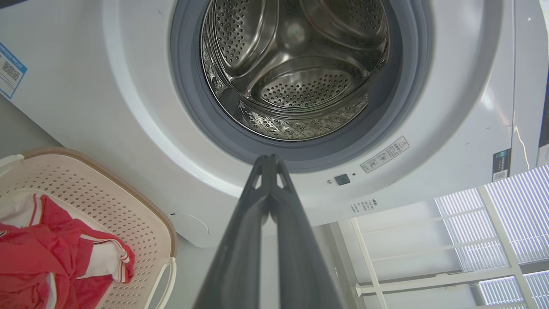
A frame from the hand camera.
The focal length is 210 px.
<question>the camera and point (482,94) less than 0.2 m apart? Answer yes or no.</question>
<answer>No</answer>
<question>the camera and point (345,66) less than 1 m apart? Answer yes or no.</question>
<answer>Yes</answer>
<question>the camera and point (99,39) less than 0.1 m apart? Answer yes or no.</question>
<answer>No</answer>
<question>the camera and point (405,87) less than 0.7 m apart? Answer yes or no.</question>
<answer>Yes</answer>
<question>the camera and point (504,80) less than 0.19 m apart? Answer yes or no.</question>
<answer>No</answer>
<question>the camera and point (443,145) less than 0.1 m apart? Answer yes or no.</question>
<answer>No</answer>
